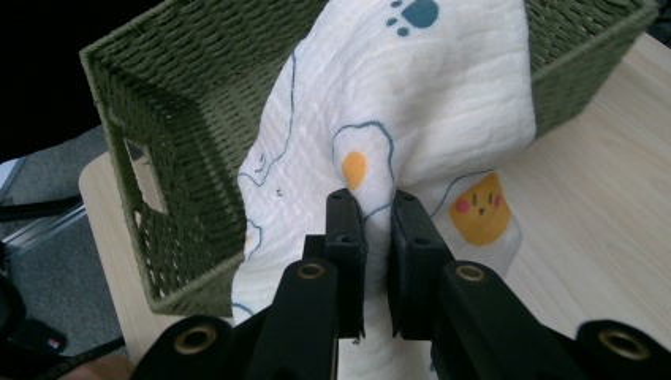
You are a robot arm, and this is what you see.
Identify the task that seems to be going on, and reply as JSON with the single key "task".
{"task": "moving a cloth into or out of a basket"}
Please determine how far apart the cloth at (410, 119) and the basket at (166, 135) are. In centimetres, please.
37.6 centimetres.
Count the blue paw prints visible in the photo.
There is one blue paw print visible.
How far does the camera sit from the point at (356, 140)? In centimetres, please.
8.4 centimetres.
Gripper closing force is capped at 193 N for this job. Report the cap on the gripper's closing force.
193 N
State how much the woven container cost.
Can't tell from the photo.
